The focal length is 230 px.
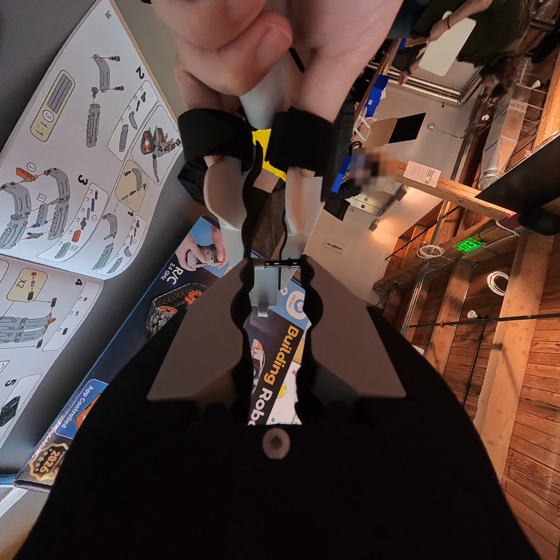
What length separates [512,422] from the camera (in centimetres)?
245.4

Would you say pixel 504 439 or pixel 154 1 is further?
pixel 504 439

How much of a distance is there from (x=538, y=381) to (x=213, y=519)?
3.706 metres

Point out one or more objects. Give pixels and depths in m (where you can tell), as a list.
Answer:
- kit box (126, 358)
- green lit sign (467, 244): 3.625 m
- thin black pin (281, 262): 0.153 m

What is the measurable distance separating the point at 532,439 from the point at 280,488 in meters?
3.593

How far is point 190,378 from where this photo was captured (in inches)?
2.66

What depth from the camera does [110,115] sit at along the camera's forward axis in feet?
0.596

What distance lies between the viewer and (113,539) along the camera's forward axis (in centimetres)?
3.8

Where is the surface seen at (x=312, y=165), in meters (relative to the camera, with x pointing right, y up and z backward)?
(0.016, 0.056, -0.115)

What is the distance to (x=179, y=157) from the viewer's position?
0.895ft

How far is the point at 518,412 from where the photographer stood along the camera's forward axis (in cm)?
246.4

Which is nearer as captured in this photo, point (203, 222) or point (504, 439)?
point (203, 222)

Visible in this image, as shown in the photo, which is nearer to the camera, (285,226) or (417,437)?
(417,437)

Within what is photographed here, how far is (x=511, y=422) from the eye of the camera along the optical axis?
2.454 metres

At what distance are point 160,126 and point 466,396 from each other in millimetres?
4264

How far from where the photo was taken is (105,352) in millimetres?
248

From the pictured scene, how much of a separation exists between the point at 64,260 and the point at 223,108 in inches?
6.84

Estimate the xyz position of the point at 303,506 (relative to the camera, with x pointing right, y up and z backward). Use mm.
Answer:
(4, -40, -42)
